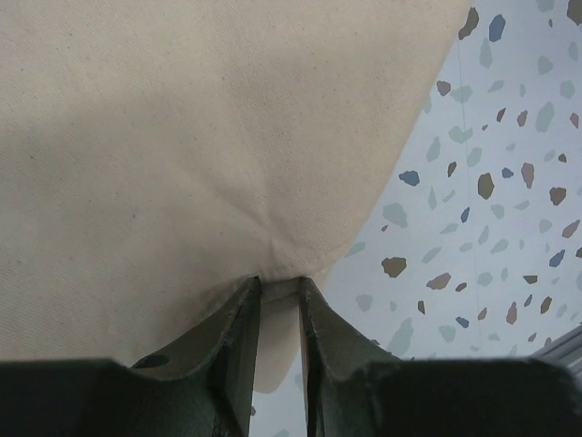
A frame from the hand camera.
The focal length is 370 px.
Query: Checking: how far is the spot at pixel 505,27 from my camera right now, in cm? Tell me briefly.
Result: The range from the camera to the spot at pixel 505,27 is 22.3 cm.
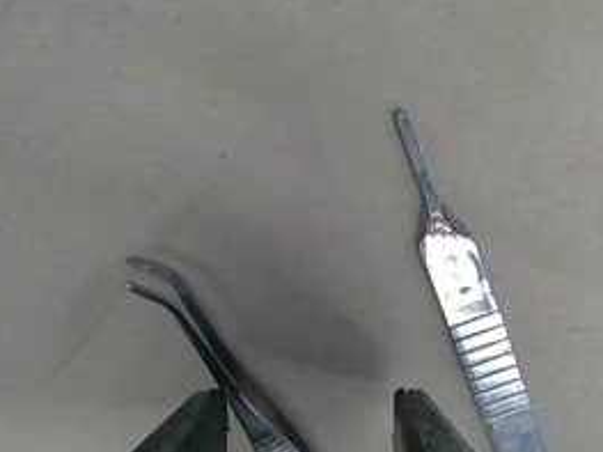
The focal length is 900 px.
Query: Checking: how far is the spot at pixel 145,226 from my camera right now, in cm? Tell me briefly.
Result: The range from the camera to the spot at pixel 145,226 is 14.5 cm.
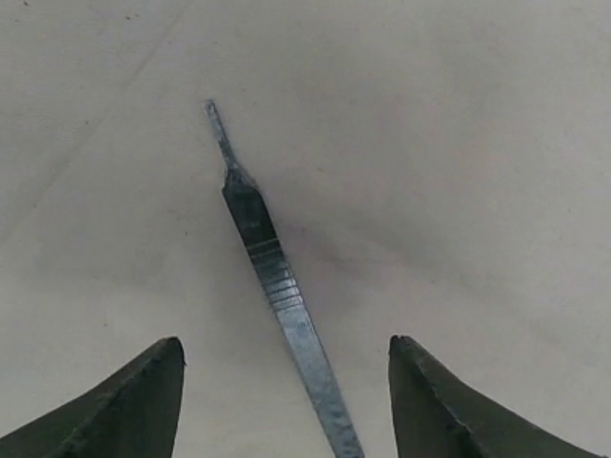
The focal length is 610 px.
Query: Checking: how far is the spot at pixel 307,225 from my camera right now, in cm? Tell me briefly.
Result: The range from the camera to the spot at pixel 307,225 is 16.1 cm.
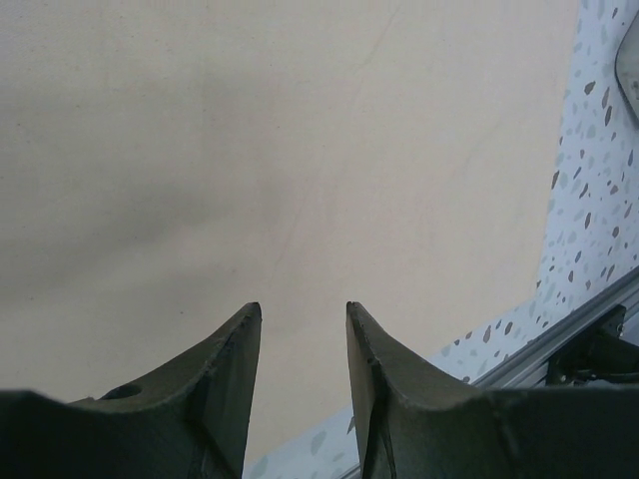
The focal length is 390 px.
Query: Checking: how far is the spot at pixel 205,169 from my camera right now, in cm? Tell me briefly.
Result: The range from the camera to the spot at pixel 205,169 is 18.9 cm.
